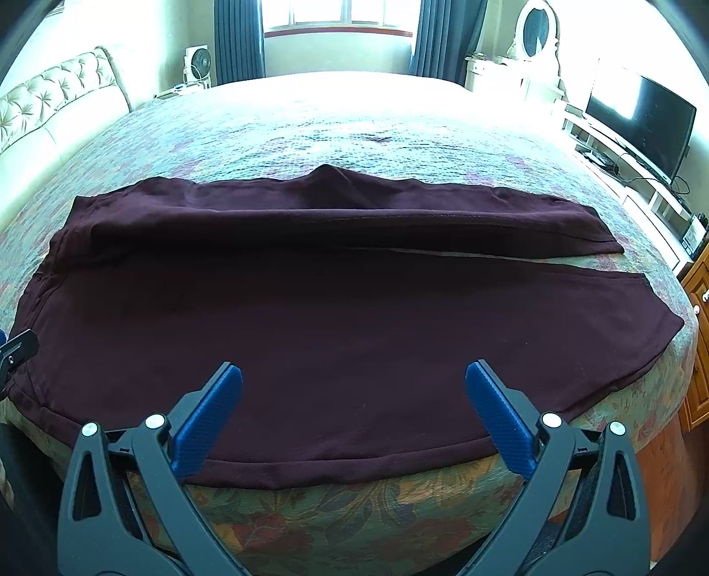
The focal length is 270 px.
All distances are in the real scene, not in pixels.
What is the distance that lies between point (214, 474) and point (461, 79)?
341.0 centimetres

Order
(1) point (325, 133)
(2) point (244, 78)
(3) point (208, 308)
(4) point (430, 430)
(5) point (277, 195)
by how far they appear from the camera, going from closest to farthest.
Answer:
1. (4) point (430, 430)
2. (3) point (208, 308)
3. (5) point (277, 195)
4. (1) point (325, 133)
5. (2) point (244, 78)

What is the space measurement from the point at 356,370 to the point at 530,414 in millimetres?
113

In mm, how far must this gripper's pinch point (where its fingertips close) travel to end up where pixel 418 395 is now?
56

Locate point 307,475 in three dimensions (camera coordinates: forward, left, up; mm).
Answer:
(120, 24, -102)

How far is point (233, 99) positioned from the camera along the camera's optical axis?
66.2 centimetres

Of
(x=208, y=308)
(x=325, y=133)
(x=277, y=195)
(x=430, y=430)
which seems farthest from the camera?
(x=325, y=133)

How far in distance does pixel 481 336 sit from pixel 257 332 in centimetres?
16.0

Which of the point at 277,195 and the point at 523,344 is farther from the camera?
the point at 277,195

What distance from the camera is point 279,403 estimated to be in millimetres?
148

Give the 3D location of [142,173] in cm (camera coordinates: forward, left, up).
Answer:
(33.7, 36.7, 19.7)

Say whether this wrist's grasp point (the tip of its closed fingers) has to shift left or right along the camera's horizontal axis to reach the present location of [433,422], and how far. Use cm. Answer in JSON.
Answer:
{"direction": "right", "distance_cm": 4.7}

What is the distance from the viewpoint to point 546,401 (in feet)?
0.487

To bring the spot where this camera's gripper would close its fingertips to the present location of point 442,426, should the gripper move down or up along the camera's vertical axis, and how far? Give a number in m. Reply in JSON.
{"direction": "down", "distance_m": 0.047}

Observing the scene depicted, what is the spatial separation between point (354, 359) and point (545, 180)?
0.440 m

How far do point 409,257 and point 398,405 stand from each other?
126 mm

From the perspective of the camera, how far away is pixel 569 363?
16.7cm

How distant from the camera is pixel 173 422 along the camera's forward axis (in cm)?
6.2

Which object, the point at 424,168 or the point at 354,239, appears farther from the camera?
the point at 424,168

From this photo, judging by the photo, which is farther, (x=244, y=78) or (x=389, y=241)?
(x=244, y=78)

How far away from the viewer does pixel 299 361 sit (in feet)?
0.546

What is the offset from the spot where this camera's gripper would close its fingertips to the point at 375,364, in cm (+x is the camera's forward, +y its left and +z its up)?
(3.8, -1.3, -1.3)

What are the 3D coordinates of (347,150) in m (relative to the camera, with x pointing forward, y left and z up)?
(0.348, 0.007, 0.190)

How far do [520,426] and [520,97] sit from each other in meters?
2.378

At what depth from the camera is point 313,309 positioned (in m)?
0.192

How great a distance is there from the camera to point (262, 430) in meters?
0.136

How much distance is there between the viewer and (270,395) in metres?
0.150
